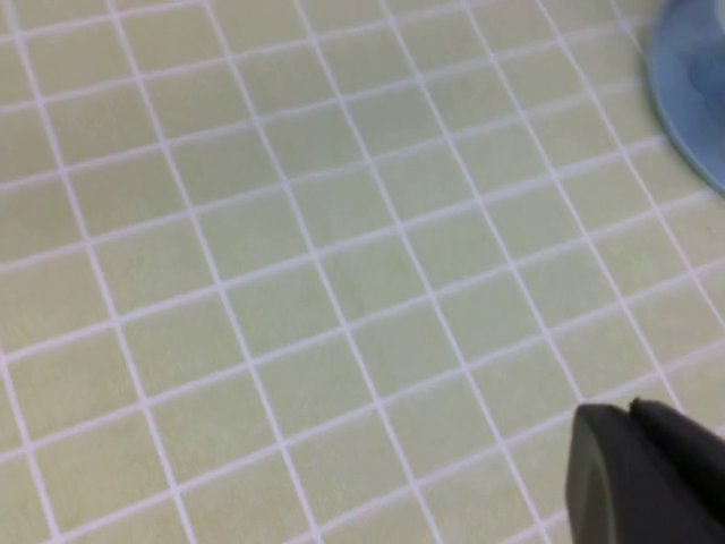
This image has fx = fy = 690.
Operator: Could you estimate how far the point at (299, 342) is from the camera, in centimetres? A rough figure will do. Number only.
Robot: 34
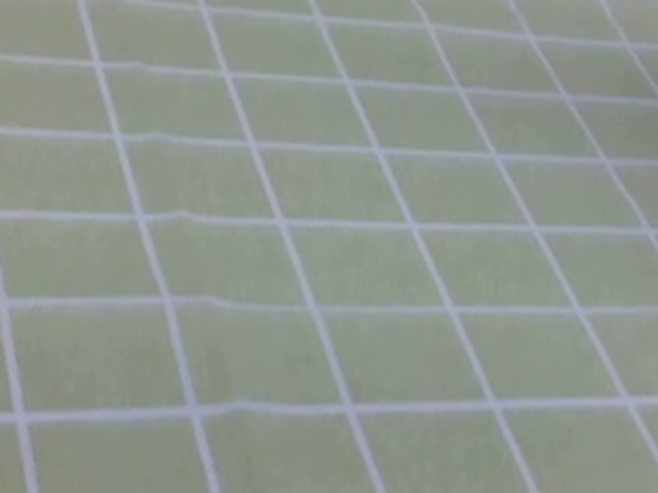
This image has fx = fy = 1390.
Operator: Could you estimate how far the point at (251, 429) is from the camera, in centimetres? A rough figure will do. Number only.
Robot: 40
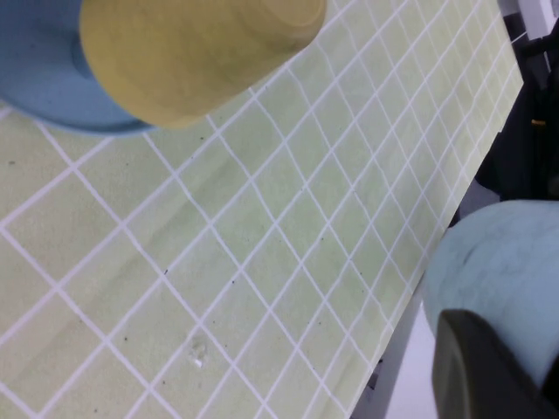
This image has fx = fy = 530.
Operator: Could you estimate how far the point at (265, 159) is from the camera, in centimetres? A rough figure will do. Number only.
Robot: 41
